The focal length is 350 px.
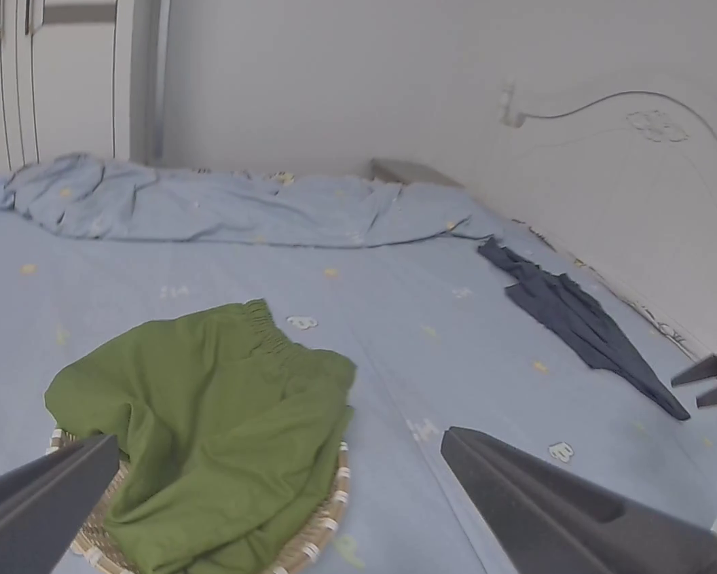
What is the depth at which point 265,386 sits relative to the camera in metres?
0.340

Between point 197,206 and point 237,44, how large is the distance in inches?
42.92

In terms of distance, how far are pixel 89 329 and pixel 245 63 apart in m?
1.482

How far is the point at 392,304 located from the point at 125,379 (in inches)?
20.15

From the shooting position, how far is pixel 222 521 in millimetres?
228

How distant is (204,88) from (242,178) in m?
0.730

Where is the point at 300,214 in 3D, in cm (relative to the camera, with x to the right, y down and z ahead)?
(-14.2, -18.3, 86.3)

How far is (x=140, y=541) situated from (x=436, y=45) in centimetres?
221.3

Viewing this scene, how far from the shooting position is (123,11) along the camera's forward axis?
28.39 inches

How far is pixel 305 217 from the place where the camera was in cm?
86.5

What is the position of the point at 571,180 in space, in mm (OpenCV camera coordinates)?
(829, -388, 1247)

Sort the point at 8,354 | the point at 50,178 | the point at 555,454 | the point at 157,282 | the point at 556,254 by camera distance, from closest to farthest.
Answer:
the point at 8,354 < the point at 555,454 < the point at 157,282 < the point at 50,178 < the point at 556,254

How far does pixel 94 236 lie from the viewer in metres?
0.600

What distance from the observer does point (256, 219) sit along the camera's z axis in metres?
0.805

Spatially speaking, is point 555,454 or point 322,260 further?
point 322,260

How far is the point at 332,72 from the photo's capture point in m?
1.574

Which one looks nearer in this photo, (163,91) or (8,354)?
(8,354)

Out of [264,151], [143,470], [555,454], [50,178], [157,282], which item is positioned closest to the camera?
[143,470]

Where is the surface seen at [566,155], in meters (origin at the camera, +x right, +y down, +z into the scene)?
(0.825, -0.485, 1.250)

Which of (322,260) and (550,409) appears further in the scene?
(322,260)

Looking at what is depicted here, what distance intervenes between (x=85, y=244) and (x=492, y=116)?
5.642ft

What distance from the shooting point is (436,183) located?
68.87 inches

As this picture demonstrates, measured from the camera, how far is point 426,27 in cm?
162.2
